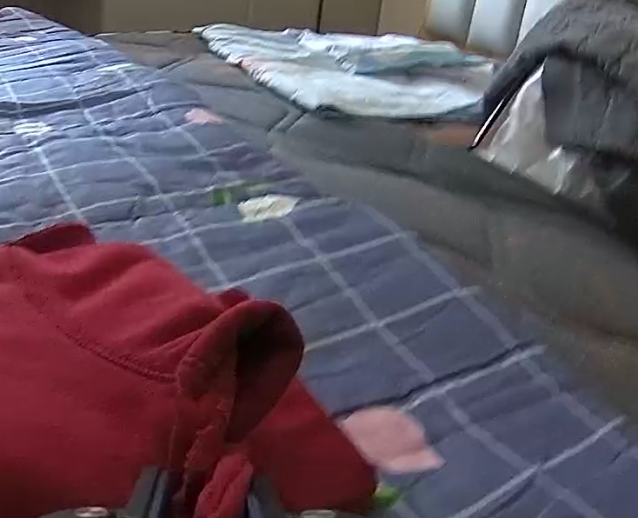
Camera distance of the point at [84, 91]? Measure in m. I'd say 0.69 m.
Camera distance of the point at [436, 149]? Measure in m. I'd say 0.83 m.
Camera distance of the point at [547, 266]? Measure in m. I'd say 0.57 m.
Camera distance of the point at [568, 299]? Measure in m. I'd say 0.52 m.
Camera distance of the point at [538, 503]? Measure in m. I'd say 0.25 m.
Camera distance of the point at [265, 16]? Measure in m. I'd say 2.00 m.
